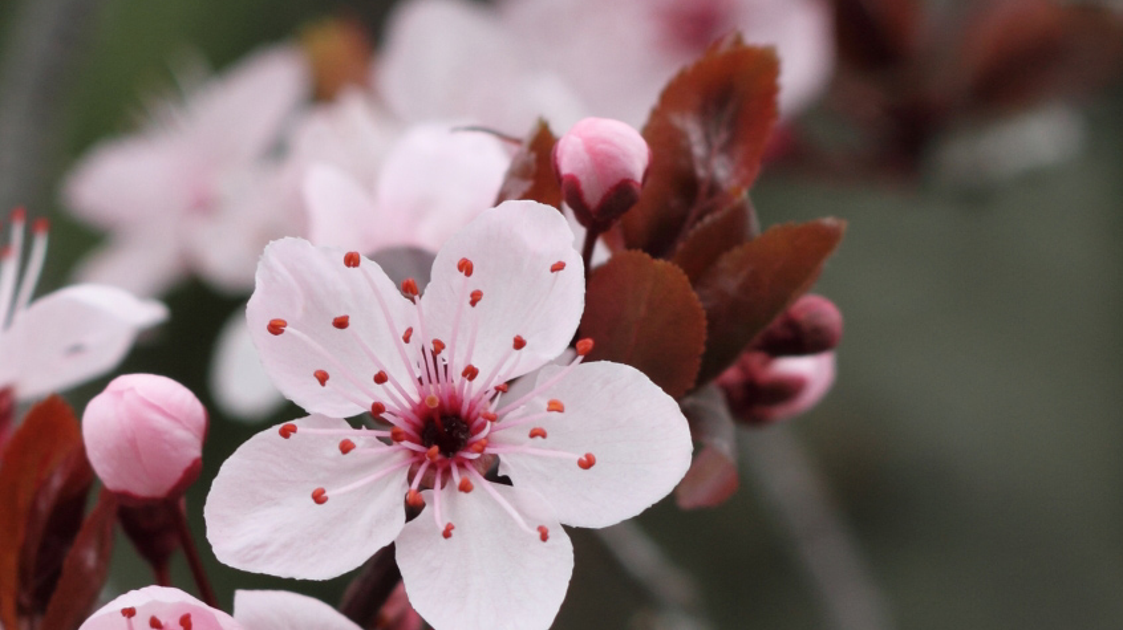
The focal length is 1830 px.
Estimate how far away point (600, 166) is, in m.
0.091
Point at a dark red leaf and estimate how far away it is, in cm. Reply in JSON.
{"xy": [704, 142], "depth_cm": 9.8}
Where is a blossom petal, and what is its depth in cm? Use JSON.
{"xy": [288, 509], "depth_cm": 8.8}
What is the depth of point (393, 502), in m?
0.090
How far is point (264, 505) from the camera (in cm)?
8.8
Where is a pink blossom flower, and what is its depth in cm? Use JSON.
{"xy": [444, 429], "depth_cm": 9.3}
